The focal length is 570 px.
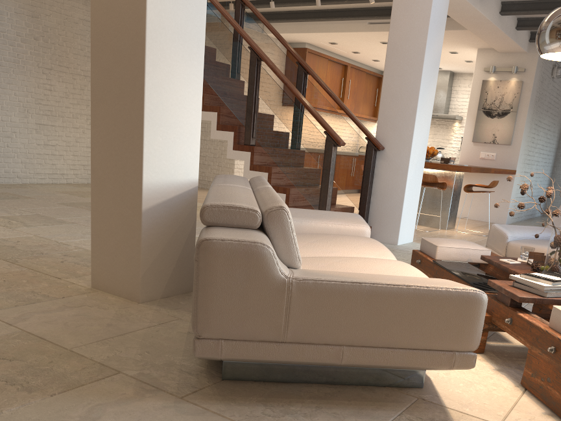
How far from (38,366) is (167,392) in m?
0.58

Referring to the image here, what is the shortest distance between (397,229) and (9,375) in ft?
15.8

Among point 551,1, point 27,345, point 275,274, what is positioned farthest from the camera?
point 551,1

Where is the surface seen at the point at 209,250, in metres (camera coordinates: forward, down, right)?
(1.99, 0.14, -0.25)

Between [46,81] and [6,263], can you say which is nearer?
[6,263]

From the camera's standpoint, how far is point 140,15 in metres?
3.15

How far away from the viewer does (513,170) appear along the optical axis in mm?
9386

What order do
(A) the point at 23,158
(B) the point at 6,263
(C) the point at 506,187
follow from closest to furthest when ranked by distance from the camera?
(B) the point at 6,263 < (A) the point at 23,158 < (C) the point at 506,187

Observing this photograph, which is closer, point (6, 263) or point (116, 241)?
point (116, 241)

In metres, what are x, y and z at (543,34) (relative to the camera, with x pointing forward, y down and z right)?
(2.67, -0.78, 1.19)

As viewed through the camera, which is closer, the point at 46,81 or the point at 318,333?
the point at 318,333

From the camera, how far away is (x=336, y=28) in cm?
990

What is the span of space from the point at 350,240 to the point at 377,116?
10.8 meters

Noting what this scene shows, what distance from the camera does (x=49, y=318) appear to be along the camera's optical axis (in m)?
2.91

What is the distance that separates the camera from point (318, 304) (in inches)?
80.5

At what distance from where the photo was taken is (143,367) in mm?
2380

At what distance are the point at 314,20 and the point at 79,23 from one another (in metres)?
3.68

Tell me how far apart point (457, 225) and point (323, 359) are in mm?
7302

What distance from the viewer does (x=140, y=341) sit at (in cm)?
269

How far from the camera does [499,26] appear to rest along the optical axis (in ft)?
26.3

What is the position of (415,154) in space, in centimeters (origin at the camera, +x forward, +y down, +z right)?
(634, -60, 148)

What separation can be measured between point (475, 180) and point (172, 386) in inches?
344

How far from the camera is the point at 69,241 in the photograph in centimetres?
491
